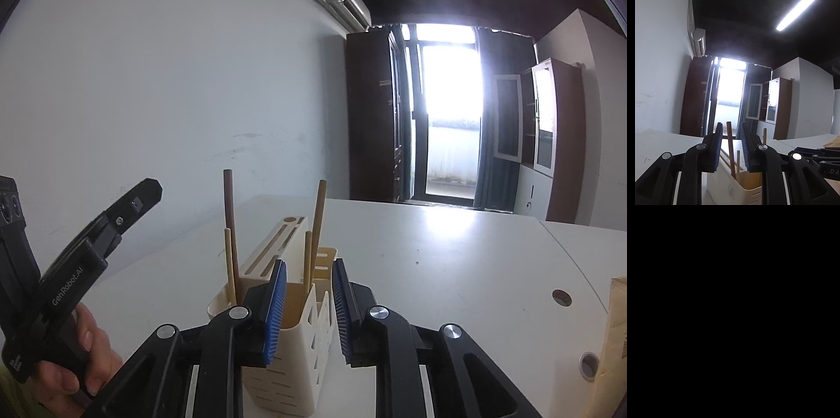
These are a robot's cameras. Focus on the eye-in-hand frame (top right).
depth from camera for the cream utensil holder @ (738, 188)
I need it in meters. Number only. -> 0.133
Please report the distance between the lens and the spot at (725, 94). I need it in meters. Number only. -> 3.113
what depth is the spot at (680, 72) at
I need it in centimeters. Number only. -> 152.2
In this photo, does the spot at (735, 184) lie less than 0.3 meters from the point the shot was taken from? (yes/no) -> Yes
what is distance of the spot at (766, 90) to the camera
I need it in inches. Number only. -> 108.0
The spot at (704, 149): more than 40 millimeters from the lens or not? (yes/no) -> Yes
